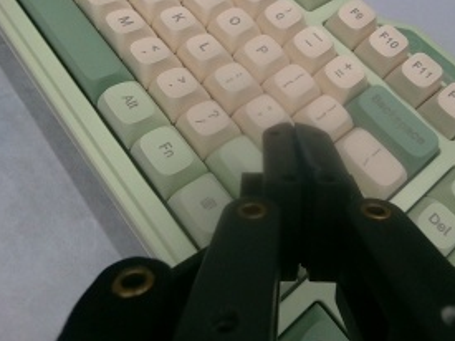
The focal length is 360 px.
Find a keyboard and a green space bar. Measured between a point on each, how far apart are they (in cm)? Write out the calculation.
Keyboard: pixel (187, 45), depth ≈ 14.3 cm
Green space bar: pixel (93, 63), depth ≈ 13.3 cm
Difference across the image ≈ 3.4 cm
Depth difference = 14.3 - 13.3 = 1.0 cm
Straight-line distance = sqrt(difference across the image^2 + depth difference^2) = sqrt(3.4^2 + 1.0^2) = 3.5 cm
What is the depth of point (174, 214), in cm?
11.8
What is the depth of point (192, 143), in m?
0.126
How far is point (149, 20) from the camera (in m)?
0.153
